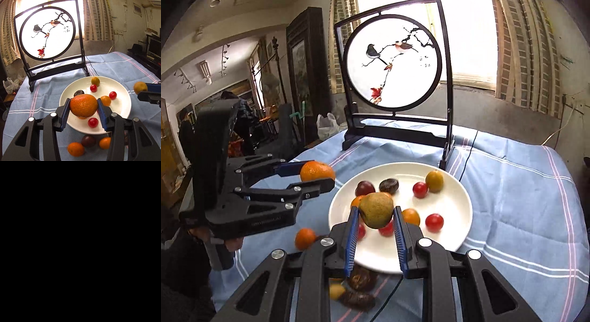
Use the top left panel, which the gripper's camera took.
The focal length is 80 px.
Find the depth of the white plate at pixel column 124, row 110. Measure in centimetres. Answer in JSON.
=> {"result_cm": 21.0}
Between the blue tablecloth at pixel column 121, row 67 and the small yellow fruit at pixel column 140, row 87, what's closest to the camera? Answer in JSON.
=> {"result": "small yellow fruit"}
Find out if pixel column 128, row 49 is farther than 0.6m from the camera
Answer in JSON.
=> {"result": true}
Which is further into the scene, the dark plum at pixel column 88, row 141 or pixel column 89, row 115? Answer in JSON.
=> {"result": "dark plum at pixel column 88, row 141"}
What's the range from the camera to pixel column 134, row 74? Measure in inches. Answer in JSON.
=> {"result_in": 15.0}
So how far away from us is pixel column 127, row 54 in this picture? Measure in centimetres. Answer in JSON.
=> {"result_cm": 114.9}
